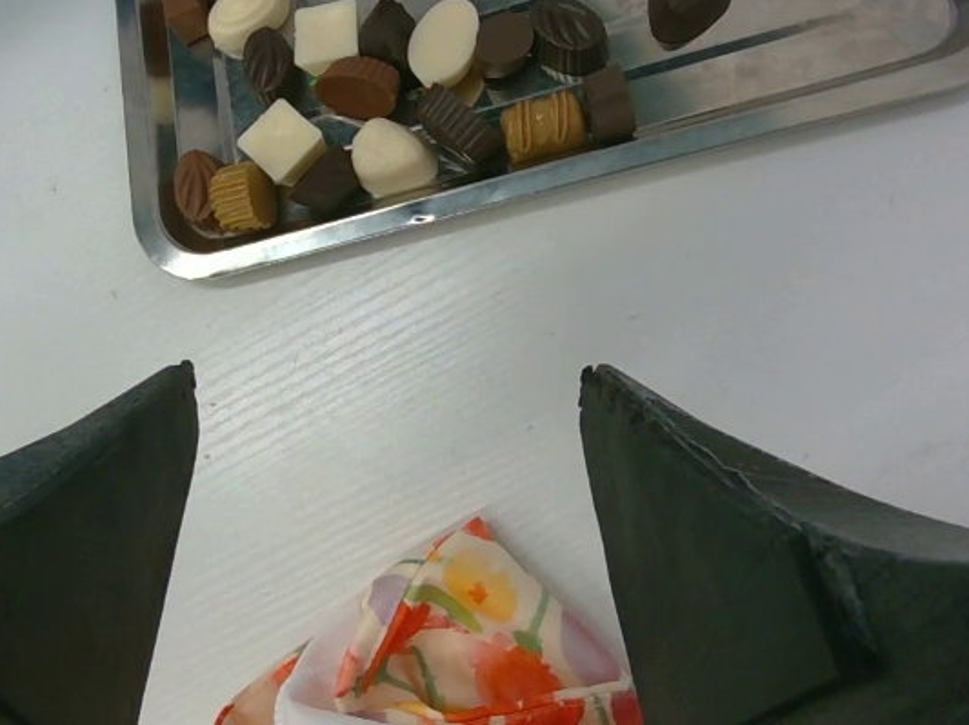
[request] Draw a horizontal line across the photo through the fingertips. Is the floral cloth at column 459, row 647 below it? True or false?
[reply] True
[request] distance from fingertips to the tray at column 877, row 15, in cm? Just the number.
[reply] 26
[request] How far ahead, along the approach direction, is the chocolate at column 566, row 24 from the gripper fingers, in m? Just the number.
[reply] 0.19
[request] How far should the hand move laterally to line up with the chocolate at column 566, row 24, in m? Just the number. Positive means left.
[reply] -0.07
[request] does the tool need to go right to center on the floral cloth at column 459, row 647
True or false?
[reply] True
